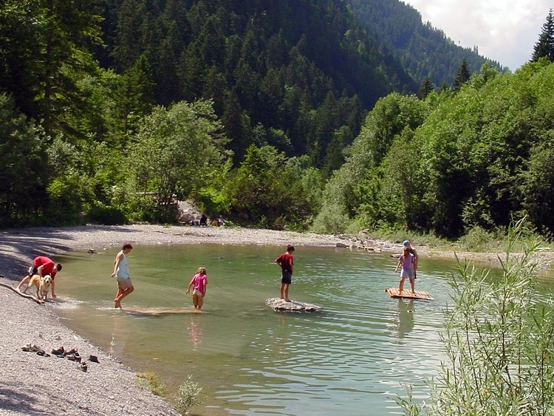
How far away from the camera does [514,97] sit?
59398 millimetres

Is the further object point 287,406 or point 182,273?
point 182,273

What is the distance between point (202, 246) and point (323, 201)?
36405mm

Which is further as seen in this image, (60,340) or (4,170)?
(4,170)

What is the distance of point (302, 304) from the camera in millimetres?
20319

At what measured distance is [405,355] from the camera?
1527 cm

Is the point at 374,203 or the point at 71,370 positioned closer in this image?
the point at 71,370

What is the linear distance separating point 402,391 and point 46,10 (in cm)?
3539

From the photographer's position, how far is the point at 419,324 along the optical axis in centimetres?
1914

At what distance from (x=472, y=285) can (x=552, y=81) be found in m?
62.0

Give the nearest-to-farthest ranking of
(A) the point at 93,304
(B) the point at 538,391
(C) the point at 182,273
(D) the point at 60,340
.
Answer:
(B) the point at 538,391 < (D) the point at 60,340 < (A) the point at 93,304 < (C) the point at 182,273

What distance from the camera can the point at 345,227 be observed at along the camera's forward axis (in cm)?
6309

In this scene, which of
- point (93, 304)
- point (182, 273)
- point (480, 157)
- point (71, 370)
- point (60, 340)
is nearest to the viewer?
point (71, 370)

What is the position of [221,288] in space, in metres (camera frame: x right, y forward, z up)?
(-2.00, 23.93, -2.92)

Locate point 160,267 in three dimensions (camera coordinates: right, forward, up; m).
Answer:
(-4.96, 28.11, -2.55)

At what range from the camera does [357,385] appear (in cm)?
1274

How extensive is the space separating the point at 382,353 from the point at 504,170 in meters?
43.7

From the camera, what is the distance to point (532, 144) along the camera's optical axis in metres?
55.1

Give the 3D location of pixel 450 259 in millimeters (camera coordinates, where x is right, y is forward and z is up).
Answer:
(10638, 40608, -3159)

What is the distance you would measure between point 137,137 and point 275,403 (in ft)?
145

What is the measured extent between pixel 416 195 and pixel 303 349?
46.8 metres

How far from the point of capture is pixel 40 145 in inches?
1360

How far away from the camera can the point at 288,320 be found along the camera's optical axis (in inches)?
741
